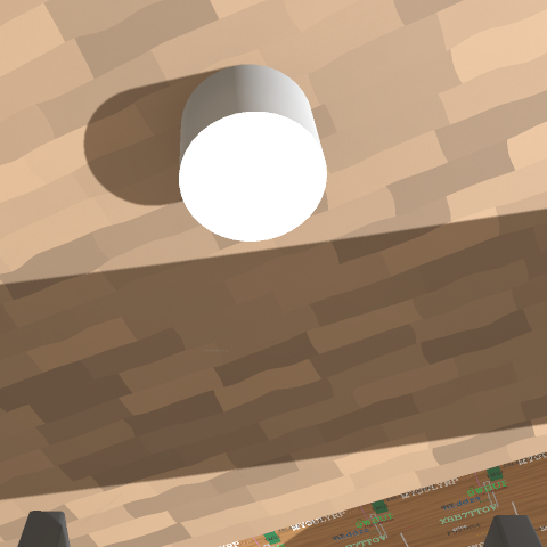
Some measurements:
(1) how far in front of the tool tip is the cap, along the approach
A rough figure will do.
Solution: 9 cm
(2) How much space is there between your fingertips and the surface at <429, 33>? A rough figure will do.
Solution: 14 cm
